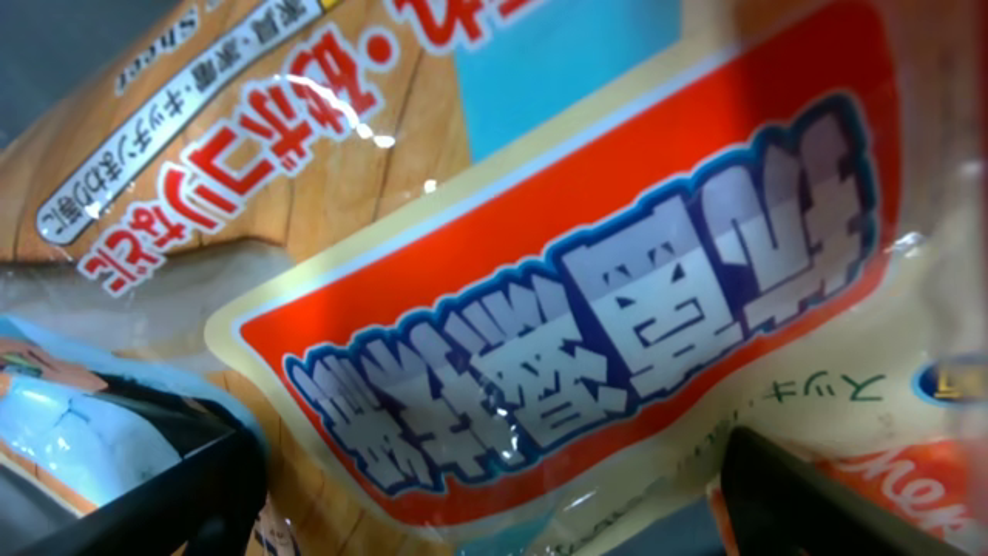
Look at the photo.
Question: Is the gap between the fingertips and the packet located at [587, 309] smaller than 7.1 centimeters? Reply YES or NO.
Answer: YES

